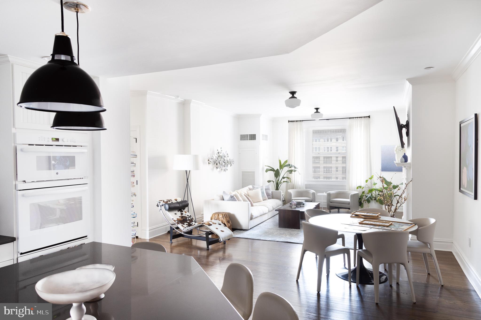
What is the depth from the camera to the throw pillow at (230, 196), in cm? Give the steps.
Opposite edges: (223, 198), (236, 199)
Actual size across the line of sight ~ 30.3 cm
Size in pixels = sqrt((236 - 223)**2 + (199 - 198)**2) = 13 px
Focal length ~ 300 px
Depth = focal length * actual size / size in pixels = 300 * 30.3 / 13 = 699.2 cm
